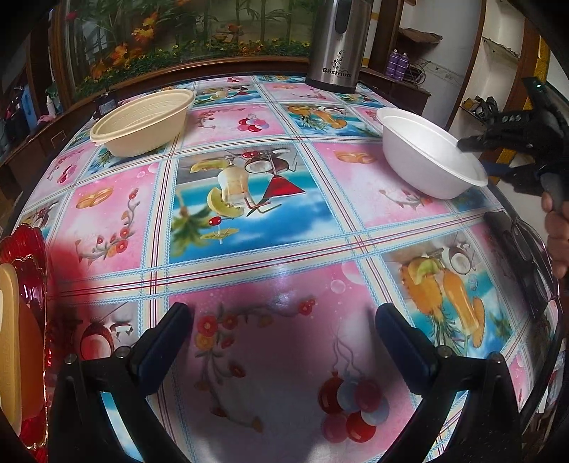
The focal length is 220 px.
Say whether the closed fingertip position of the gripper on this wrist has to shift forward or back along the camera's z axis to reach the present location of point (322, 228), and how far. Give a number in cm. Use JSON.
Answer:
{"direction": "forward", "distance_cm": 2.7}

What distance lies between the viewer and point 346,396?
0.091 metres

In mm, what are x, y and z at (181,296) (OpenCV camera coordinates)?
(-61, 34, 118)

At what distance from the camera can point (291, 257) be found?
0.463ft

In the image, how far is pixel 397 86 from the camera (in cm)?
100.3

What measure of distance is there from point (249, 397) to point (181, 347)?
0.150ft

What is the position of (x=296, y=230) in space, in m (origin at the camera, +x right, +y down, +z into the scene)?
(0.009, -0.007, 0.155)

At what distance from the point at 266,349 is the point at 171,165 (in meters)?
0.187

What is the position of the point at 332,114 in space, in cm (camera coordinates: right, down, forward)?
(7.9, -20.5, 30.8)

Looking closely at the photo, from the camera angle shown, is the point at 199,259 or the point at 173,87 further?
the point at 173,87

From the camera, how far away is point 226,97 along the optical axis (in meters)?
0.329

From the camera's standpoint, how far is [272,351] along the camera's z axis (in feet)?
0.342

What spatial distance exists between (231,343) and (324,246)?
87 mm

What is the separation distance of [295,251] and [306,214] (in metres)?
0.035

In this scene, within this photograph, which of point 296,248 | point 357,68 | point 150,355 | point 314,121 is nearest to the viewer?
point 150,355

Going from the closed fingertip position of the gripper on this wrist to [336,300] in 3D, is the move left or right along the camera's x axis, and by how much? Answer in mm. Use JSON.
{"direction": "right", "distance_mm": 32}

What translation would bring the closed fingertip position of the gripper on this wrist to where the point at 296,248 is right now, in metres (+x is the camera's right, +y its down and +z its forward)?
(0.009, -0.029, 0.015)

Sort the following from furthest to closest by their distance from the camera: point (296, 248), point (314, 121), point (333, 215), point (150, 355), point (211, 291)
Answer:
point (314, 121), point (333, 215), point (296, 248), point (211, 291), point (150, 355)

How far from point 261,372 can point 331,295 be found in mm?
60

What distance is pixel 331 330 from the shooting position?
0.114 metres

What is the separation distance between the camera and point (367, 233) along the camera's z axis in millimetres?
159

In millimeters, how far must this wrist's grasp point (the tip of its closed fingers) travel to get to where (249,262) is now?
30

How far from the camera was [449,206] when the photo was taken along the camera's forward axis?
0.196 metres

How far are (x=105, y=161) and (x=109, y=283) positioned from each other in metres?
0.191

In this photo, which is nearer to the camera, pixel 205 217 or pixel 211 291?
pixel 211 291

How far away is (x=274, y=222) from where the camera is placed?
158mm

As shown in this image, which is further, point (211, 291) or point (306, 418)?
point (211, 291)
